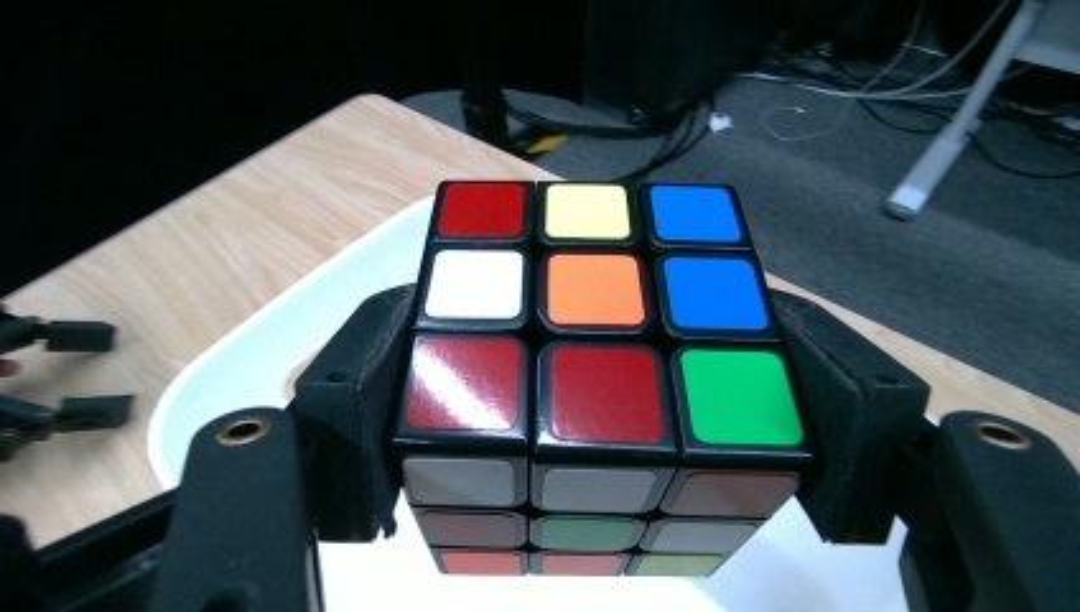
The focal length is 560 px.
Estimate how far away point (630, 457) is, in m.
0.074
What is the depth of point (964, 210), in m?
1.325
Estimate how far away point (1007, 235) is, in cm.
126.8
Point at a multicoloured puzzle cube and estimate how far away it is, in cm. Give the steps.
Location: (602, 444)
Edge pixels: (406, 378), (793, 378)
Size in pixels = 793 - 406 = 387 px
True size ≈ 5.6 cm
Distance from the camera = focal length · true size / size in pixels = 560 · 5.6 / 387 = 8.1 cm
